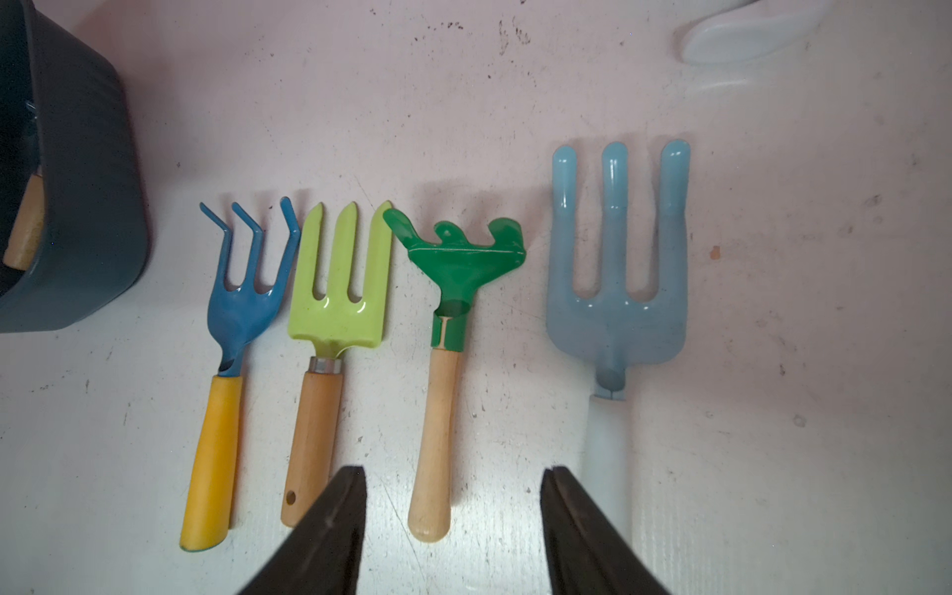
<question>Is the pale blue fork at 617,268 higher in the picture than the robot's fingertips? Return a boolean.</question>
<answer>true</answer>
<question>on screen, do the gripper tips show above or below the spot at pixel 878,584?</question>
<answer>above</answer>
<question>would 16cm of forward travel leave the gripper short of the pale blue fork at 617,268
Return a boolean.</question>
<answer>false</answer>
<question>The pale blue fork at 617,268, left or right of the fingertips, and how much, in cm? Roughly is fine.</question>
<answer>right 8cm</answer>
